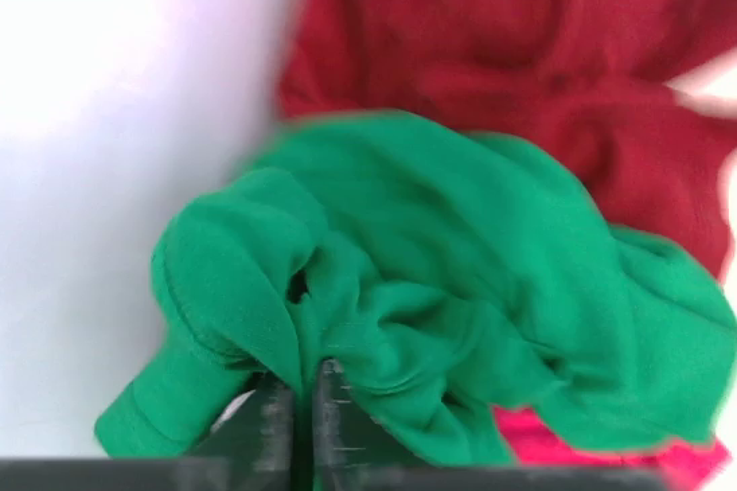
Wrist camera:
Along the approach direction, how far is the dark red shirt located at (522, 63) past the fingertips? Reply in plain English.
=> Close to 0.144 m.
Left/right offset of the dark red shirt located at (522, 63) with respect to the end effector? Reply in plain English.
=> Roughly 0.095 m right for the dark red shirt located at (522, 63).
